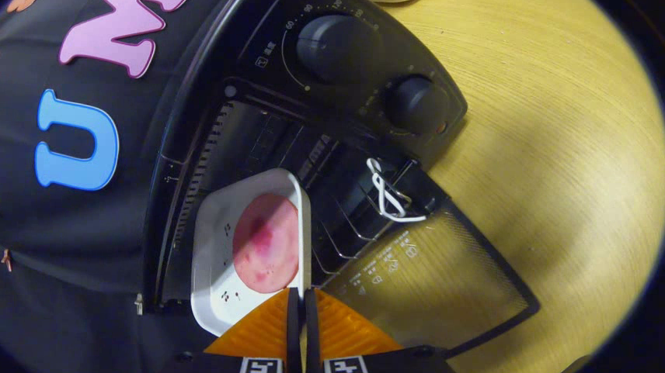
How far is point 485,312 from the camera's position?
0.14 metres

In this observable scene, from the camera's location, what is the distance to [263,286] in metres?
0.17

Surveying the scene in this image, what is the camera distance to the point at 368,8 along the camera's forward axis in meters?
0.09

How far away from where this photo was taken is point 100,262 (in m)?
0.57

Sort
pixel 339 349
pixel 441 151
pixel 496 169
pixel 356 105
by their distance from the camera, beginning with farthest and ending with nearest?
pixel 441 151, pixel 496 169, pixel 356 105, pixel 339 349

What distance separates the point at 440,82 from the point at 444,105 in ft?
0.06

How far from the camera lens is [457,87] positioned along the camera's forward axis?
15.3cm

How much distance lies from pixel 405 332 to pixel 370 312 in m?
0.05

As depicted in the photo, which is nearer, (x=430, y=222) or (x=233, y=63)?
(x=233, y=63)

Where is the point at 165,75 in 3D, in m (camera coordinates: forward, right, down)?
(0.461, -0.392, -0.312)

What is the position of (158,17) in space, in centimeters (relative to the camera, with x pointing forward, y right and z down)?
(35.4, -38.9, -46.4)

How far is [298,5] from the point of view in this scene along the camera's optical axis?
0.252 ft

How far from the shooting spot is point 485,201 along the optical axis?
172 millimetres

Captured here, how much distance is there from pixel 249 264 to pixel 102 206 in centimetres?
71.9

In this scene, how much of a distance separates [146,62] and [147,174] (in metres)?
0.36

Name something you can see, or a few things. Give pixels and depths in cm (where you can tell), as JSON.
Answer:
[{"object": "open toaster oven", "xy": [298, 153]}, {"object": "wooden table", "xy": [547, 130]}, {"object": "pink food", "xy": [266, 253], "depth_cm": 18.0}]

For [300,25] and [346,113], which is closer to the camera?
[300,25]

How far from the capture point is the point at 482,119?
0.18 metres
